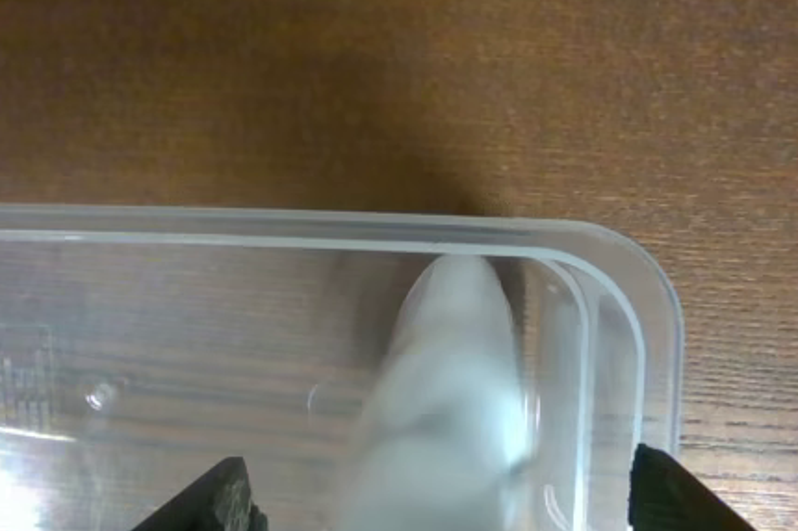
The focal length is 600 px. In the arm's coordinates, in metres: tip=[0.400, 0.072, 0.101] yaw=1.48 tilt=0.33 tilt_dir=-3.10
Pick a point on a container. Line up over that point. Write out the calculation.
Container: at (80, 349)
Spot straight below the gripper: (431, 341)
Error right in the picture: about -0.124 m
Error up in the picture: about -0.005 m
Picture right, in the arm's axes = (cos(yaw), sin(yaw)) = (cos(1.48), sin(1.48)) = (0.091, 0.996)
Picture up, in the arm's axes = (-sin(yaw), cos(yaw)) = (-0.996, 0.091)
Move = error right * picture right + error up * picture up = -0.124 * (0.091, 0.996) + (-0.005) * (-0.996, 0.091) = (-0.006, -0.124) m
Target = tip + move = (0.400, 0.072) + (-0.006, -0.124) = (0.394, -0.052) m
Length of the move = sqrt((-0.006)^2 + (-0.124)^2) = 0.124 m
Lined up before moving (within 0.02 m)? 0.124 >= 0.02, so no
